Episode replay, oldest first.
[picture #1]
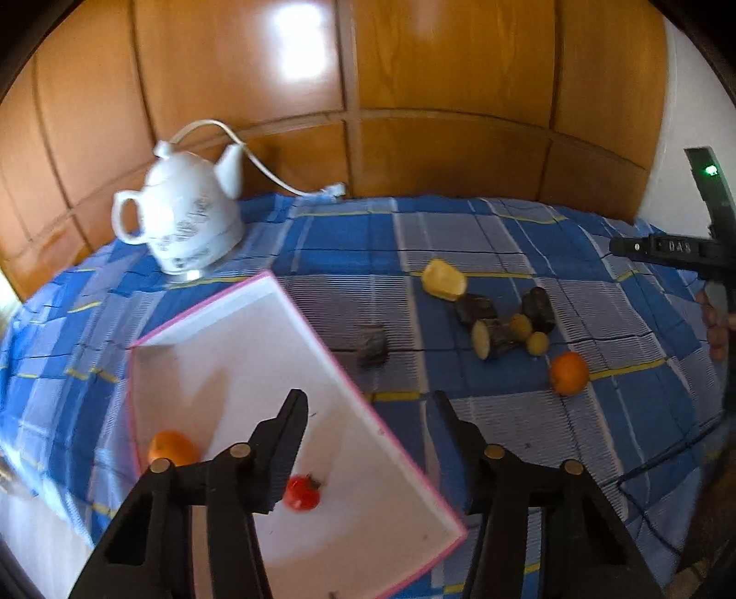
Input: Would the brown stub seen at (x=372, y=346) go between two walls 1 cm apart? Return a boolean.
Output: false
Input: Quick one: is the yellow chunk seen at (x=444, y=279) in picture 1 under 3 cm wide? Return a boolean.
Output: false
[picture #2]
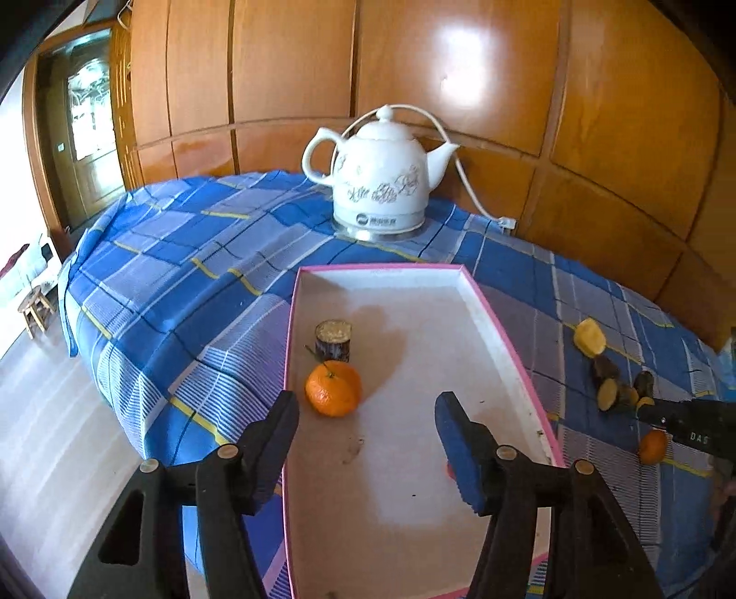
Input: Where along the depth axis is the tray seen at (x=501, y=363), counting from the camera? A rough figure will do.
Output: approx. 23 cm
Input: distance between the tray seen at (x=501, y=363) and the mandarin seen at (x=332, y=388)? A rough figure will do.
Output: approx. 15 cm
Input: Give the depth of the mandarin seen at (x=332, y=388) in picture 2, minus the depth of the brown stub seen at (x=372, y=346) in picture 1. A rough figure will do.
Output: -4 cm
